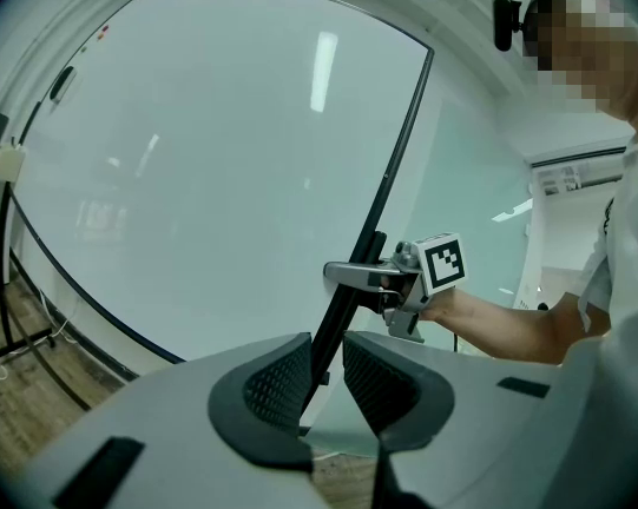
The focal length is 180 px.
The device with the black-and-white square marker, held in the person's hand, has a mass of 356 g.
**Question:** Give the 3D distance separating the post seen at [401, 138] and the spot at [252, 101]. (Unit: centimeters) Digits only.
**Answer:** 25.8

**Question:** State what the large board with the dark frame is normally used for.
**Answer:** Writing and drawing with markers

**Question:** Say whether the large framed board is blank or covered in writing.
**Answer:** Blank

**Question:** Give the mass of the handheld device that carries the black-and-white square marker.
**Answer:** The handheld device has a mass of 356 g.

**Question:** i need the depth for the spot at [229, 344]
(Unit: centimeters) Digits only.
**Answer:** 23.9

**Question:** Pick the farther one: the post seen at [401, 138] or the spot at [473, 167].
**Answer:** spot at [473, 167]

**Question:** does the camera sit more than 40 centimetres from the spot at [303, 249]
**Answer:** No.

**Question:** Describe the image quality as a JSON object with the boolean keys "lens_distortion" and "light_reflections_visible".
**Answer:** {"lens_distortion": true, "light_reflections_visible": true}

